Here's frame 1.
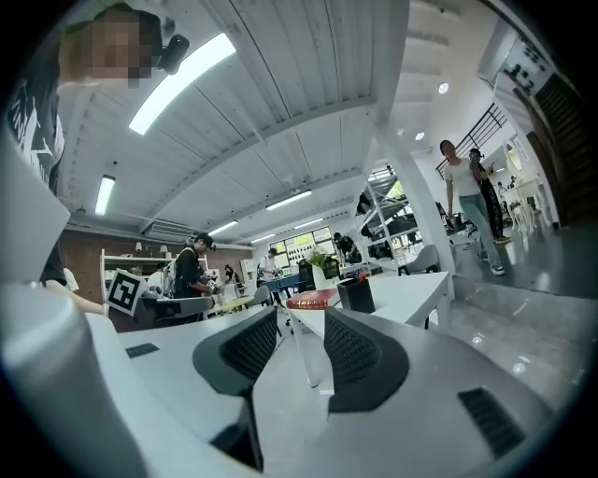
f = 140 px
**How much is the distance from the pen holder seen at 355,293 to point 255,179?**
Roughly 297 cm in a straight line.

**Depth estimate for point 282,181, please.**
It's 310 cm away.

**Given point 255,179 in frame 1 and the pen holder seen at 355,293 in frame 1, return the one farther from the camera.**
The farther one is point 255,179 in frame 1.

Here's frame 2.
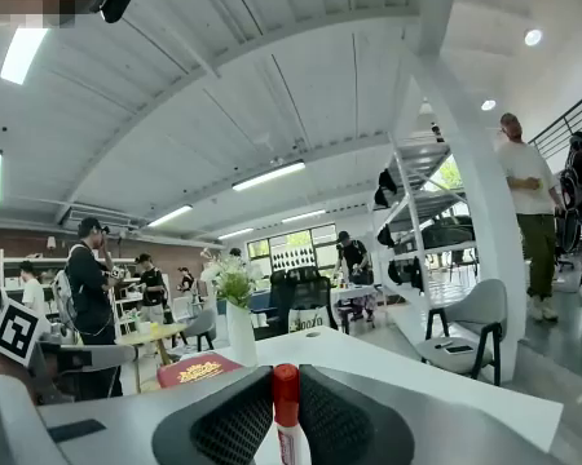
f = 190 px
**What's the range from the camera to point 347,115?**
Depth: 245 cm.

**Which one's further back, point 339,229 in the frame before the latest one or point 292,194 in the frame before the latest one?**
Point 339,229 in the frame before the latest one is farther.

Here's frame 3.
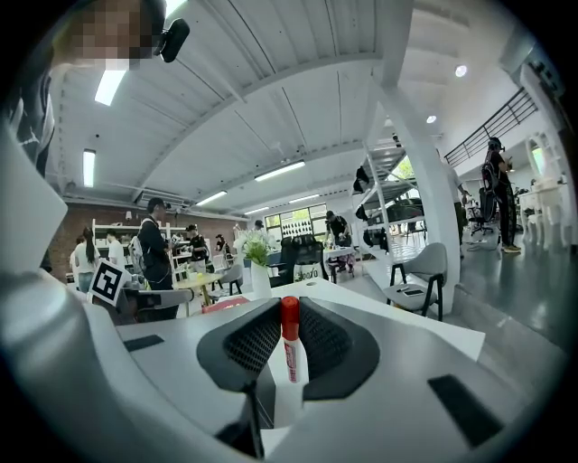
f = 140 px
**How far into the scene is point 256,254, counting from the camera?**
Close to 51 cm.

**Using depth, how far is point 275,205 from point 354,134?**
It's about 298 cm.

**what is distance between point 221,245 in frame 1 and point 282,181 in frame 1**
The distance is about 294 cm.

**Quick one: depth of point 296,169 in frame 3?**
351 cm.

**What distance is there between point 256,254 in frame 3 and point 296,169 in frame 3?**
Approximately 349 cm.

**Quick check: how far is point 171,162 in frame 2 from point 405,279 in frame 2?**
Around 361 cm, point to point.

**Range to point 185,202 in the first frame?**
The depth is 263 cm.

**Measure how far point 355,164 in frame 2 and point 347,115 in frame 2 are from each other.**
Best guess: 134 cm.

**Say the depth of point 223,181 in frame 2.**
Roughly 350 cm.

